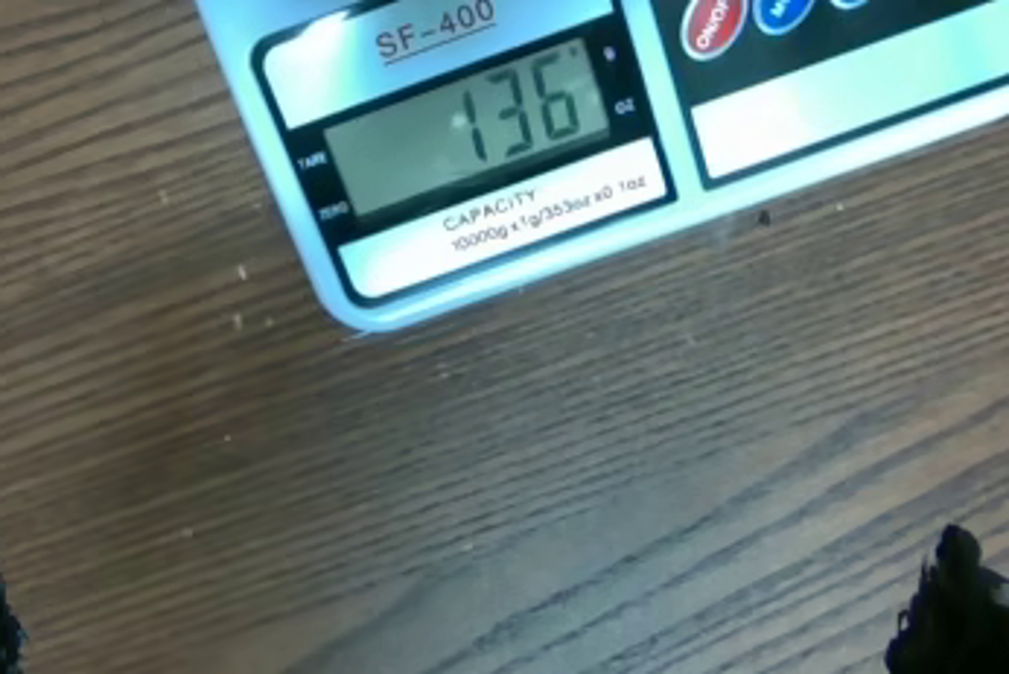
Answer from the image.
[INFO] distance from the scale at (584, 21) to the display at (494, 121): 2.5 centimetres
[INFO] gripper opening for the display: 1.8 centimetres
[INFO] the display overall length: 5.2 centimetres
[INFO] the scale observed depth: 17.7 centimetres
